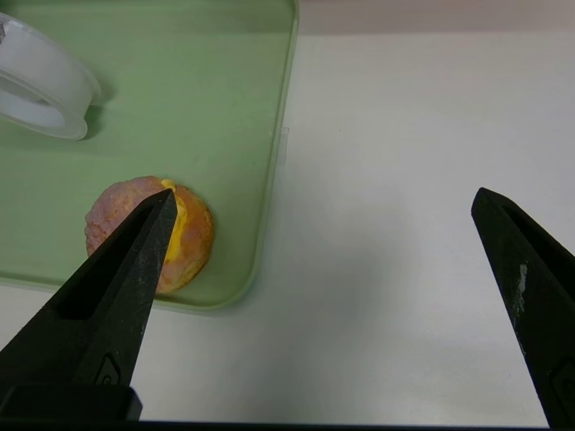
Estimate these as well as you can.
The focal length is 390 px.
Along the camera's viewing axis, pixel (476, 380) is 219mm out.
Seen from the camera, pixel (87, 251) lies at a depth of 237mm.
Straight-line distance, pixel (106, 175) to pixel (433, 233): 246mm.
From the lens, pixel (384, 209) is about 258mm away.
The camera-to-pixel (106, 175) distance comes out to 305mm.
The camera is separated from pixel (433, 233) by 248mm.
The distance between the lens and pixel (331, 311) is 245mm.
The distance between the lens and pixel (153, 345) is 260mm.
